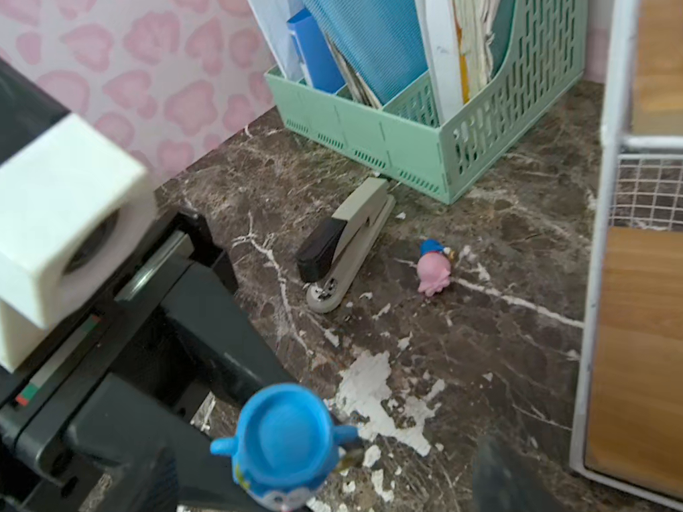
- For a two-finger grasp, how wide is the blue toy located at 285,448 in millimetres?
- 26 millimetres
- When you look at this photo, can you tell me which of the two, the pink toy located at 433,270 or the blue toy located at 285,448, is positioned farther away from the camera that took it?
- The pink toy
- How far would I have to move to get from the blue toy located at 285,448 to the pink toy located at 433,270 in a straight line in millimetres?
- 306 millimetres
